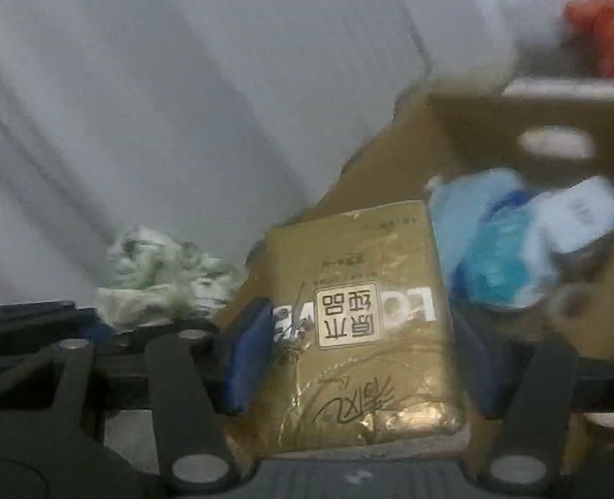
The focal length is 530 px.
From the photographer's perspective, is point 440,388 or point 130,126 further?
point 130,126

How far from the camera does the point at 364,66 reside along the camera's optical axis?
147.9 cm

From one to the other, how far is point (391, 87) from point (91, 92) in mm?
865

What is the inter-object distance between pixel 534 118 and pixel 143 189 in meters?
0.957

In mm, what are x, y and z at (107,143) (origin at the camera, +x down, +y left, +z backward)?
(-224, 443, -1139)

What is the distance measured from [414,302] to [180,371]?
0.213 feet

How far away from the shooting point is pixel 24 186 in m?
1.094

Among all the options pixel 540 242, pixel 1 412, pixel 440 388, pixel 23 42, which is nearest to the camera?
pixel 1 412

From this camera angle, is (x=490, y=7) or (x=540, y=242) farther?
(x=490, y=7)

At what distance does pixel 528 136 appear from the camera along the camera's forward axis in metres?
0.472

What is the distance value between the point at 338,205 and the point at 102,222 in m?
0.841

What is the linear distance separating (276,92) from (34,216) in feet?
2.175

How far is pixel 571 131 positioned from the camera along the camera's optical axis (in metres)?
0.426

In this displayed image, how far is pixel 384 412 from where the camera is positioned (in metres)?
0.120

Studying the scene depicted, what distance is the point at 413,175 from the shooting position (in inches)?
21.56

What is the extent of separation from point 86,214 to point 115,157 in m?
0.143

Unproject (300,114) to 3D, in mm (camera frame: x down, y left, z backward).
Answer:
(-347, 19, -1385)

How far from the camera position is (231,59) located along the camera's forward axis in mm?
1241

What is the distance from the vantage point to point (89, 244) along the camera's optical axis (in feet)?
3.934

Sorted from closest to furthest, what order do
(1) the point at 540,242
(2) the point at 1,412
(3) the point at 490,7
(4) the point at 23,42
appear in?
(2) the point at 1,412
(1) the point at 540,242
(4) the point at 23,42
(3) the point at 490,7

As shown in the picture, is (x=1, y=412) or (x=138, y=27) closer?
(x=1, y=412)

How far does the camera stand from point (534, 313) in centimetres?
38.1

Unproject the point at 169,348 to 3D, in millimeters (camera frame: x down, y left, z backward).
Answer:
(19, 26, -98)
